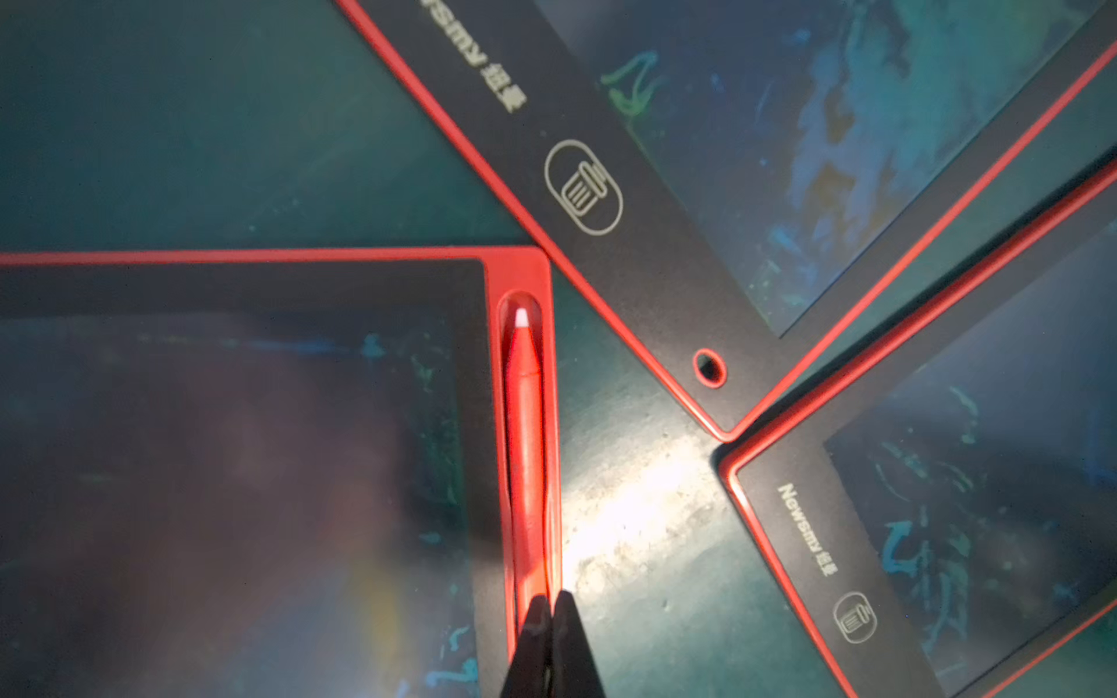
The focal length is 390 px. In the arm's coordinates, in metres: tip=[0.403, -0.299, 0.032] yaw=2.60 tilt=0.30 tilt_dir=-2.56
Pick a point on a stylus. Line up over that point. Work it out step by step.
Stylus: at (524, 435)
Spot straight below the gripper: (546, 565)
Error right in the picture ≈ -0.005 m
Error up in the picture ≈ 0.035 m
Picture right, in the arm's axes = (cos(yaw), sin(yaw)) = (cos(2.60), sin(2.60)) = (-0.857, 0.516)
Picture up, in the arm's axes = (-sin(yaw), cos(yaw)) = (-0.516, -0.857)
Move = error right × picture right + error up × picture up = -0.005 × (-0.857, 0.516) + 0.035 × (-0.516, -0.857) = (-0.014, -0.033) m
Goal = tip + move = (0.403, -0.299) + (-0.014, -0.033) = (0.389, -0.332) m
Length of the move = √((-0.014)² + (-0.033)²) = 0.036 m
Lined up to begin with (within 0.02 m)? 0.036 ≥ 0.02, so no
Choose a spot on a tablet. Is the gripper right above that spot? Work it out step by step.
Tablet: at (242, 452)
Spot straight below the gripper: (546, 565)
Error right in the picture ≈ -0.072 m
Error up in the picture ≈ 0.034 m
Picture right, in the arm's axes = (cos(yaw), sin(yaw)) = (cos(2.60), sin(2.60)) = (-0.857, 0.516)
Picture up, in the arm's axes = (-sin(yaw), cos(yaw)) = (-0.516, -0.857)
Move = error right × picture right + error up × picture up = -0.072 × (-0.857, 0.516) + 0.034 × (-0.516, -0.857) = (0.044, -0.066) m
Goal = tip + move = (0.403, -0.299) + (0.044, -0.066) = (0.447, -0.365) m
Length of the move = √(0.044² + (-0.066)²) = 0.079 m
Lined up (within 0.02 m)? 0.079 ≥ 0.02, so no
